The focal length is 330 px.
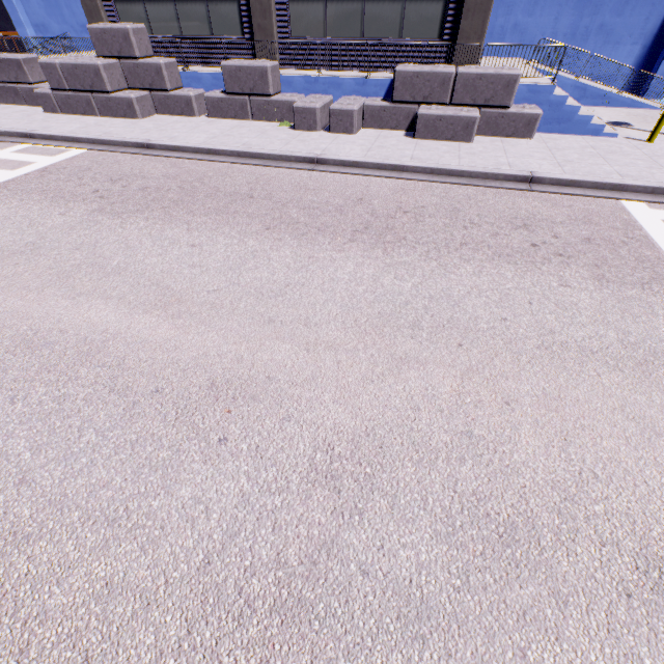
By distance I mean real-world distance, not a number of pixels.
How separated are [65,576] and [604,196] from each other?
11961mm

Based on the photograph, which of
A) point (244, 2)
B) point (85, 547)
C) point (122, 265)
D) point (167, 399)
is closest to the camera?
point (85, 547)

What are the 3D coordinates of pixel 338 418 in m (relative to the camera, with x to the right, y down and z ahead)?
(0.08, 1.00, 3.82)

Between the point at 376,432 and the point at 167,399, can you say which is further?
the point at 167,399

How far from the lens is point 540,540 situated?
2938 millimetres

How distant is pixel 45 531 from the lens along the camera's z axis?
9.80 feet

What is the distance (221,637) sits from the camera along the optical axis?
248 centimetres

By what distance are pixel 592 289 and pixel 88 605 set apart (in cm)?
756

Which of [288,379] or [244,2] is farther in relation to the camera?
[244,2]

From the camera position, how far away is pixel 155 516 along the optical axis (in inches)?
121

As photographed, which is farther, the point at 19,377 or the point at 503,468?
the point at 19,377

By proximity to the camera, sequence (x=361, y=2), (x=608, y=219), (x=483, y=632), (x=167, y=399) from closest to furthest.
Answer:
(x=483, y=632), (x=167, y=399), (x=608, y=219), (x=361, y=2)

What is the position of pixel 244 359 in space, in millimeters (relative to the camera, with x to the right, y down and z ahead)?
(-1182, 371, 4477)

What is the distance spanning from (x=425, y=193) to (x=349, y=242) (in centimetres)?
331

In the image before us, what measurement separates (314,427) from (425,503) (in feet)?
4.42

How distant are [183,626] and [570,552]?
3.22 metres

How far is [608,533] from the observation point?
2.97m

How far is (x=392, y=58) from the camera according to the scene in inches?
466

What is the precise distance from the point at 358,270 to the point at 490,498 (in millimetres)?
4079

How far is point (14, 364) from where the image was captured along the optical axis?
4.41 metres

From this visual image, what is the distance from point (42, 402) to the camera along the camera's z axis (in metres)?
3.99

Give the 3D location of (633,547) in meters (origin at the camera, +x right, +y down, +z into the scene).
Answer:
(2.63, 1.88, 2.90)

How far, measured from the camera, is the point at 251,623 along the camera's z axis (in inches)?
99.9
